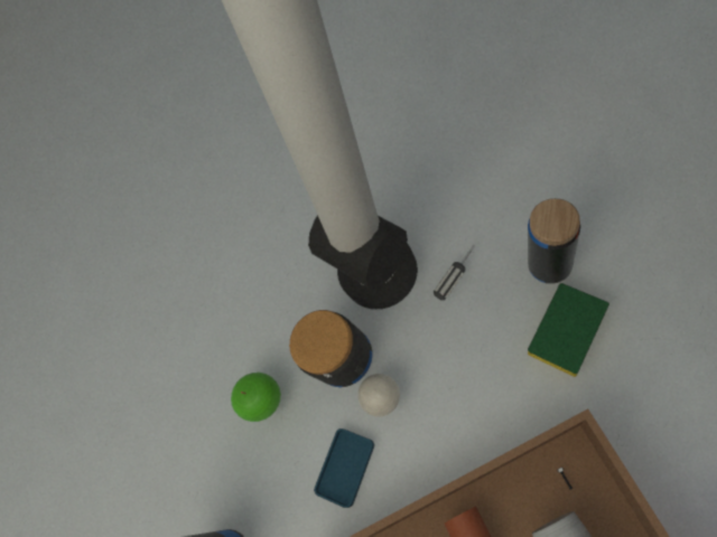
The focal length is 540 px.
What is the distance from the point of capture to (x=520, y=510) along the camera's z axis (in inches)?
25.28

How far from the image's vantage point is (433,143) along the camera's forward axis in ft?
2.87

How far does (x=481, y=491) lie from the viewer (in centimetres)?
66.3

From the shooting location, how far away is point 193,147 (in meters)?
1.02

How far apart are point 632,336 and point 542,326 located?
117mm

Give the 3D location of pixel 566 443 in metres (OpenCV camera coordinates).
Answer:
(0.260, 0.219, 0.653)

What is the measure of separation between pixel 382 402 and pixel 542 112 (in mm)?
517

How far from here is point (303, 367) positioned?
68.5 centimetres

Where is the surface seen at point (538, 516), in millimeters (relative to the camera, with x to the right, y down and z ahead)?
(218, 300, 634)

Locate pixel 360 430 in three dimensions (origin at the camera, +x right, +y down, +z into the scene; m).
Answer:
(0.003, 0.223, 0.739)

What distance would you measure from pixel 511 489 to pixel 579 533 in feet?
0.34

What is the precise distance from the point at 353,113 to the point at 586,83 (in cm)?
38.9

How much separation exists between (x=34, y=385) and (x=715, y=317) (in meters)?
1.03

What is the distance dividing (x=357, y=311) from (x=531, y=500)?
346 millimetres

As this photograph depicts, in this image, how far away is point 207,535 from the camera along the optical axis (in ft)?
2.20

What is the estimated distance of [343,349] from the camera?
678mm

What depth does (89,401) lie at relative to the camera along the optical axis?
34.74 inches

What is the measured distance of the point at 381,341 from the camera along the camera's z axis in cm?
77.6
